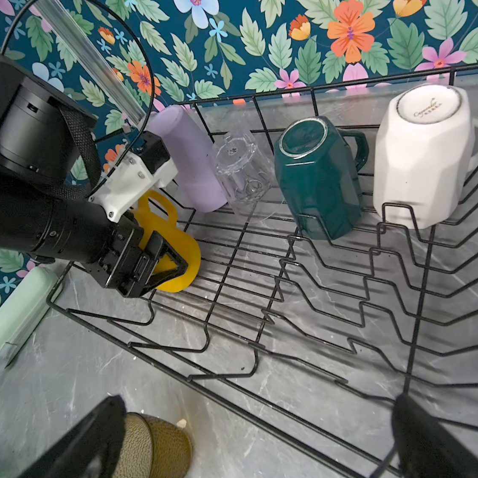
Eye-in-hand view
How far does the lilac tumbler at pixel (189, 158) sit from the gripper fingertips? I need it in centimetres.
33.5 cm.
